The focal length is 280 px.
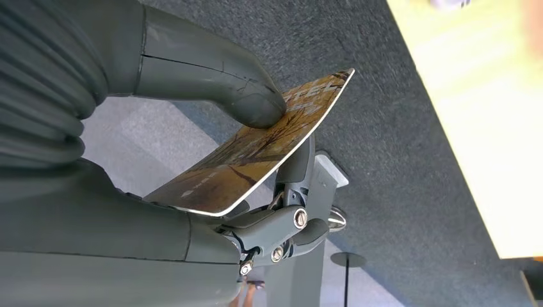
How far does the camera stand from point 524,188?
332mm

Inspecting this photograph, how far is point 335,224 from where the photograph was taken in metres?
1.890

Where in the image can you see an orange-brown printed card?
[256, 160]

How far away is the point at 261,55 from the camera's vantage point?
1133mm
